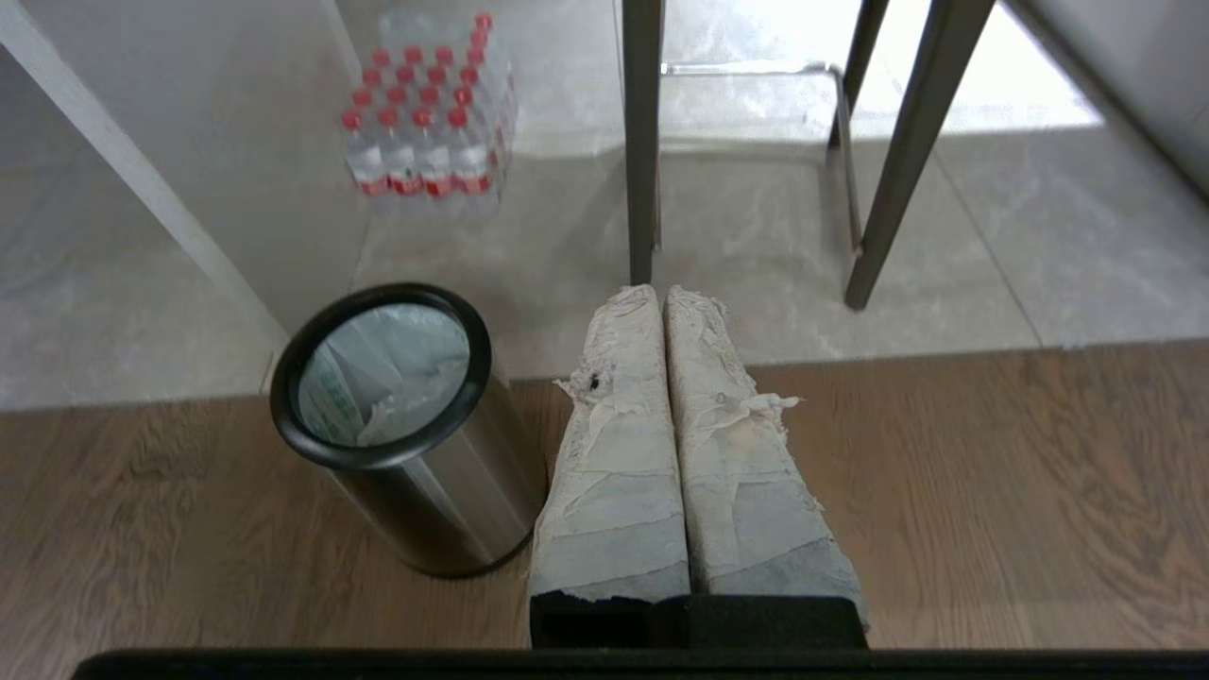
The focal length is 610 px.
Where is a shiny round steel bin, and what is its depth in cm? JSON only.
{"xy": [392, 404], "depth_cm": 70.3}
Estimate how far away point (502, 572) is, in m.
0.771
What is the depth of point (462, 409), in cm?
53.6
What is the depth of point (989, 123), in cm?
124.1
